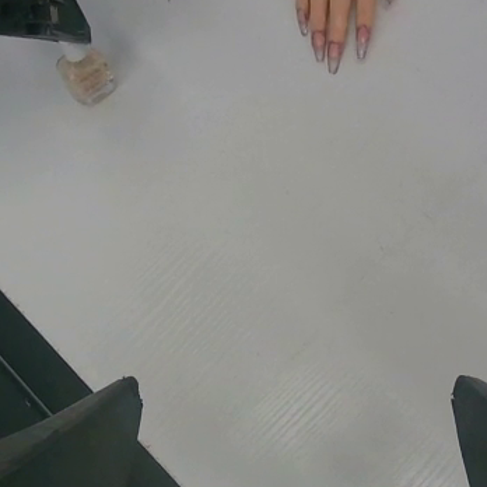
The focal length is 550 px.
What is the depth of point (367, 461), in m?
0.377
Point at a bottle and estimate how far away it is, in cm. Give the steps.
Position in the image: (86, 73)
Opposite edges: (65, 80), (104, 58)
Span in pixels = √((104 - 65)² + (80 - 58)²) = 45 px
Physical span ≈ 3.6 cm
Distance = focal length · physical span / span in pixels = 550 · 3.6 / 45 = 44.0 cm
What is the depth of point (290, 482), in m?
0.377
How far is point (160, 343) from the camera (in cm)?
40.5
